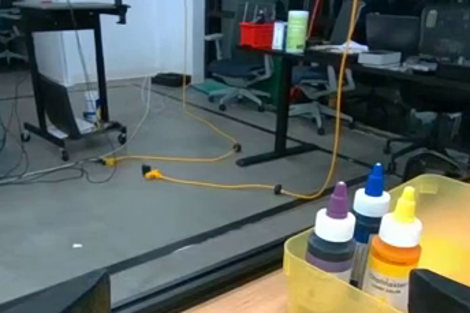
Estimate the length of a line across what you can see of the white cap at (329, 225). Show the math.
Real size ≈ 2.6 cm
Edges: (316, 223), (354, 230)
Size in the image = √((354 - 316)² + (230 - 223)²) = 39 px
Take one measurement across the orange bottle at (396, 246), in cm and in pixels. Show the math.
Real size ≈ 3.2 cm
Edges: (373, 240), (420, 252)
Size in the image = √((420 - 373)² + (252 - 240)²) = 49 px
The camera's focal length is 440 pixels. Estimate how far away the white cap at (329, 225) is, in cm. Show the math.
Distance from the camera = focal length × real size / size in the image = 440 × 2.6 / 39 = 29.3 cm
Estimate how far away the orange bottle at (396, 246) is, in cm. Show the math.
Distance from the camera = focal length × real size / size in the image = 440 × 3.2 / 49 = 28.7 cm
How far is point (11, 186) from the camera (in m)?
2.629
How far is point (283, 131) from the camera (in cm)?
301.3
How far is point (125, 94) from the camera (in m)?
4.454
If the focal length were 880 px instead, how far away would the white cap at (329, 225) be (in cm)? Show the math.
Distance from the camera = focal length × real size / size in the image = 880 × 2.6 / 39 = 58.7 cm
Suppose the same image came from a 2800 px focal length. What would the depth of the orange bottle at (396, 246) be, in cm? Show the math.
Distance from the camera = focal length × real size / size in the image = 2800 × 3.2 / 49 = 182.9 cm
